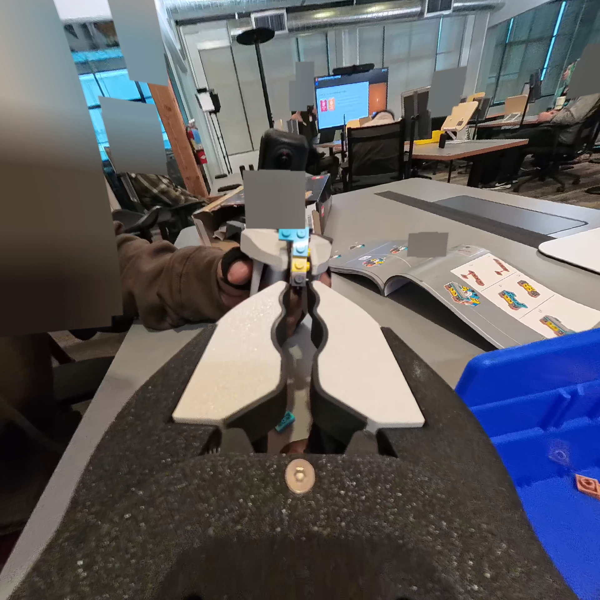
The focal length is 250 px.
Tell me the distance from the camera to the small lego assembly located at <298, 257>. 0.137m
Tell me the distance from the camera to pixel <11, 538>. 0.191m
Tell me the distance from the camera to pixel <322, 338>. 0.094m
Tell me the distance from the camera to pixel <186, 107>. 4.348m
